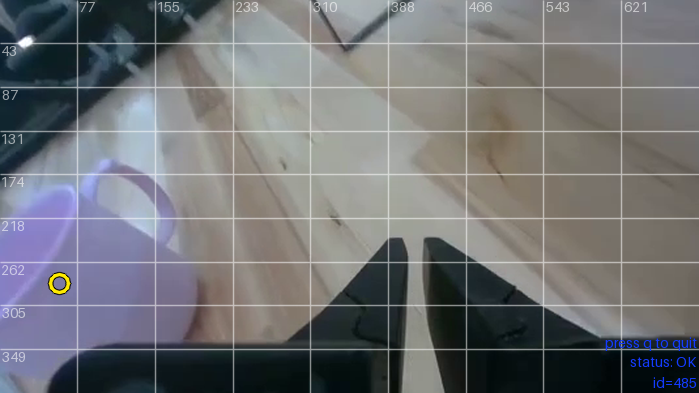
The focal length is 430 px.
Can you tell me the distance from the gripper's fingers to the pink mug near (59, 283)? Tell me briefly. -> 6.4 in.
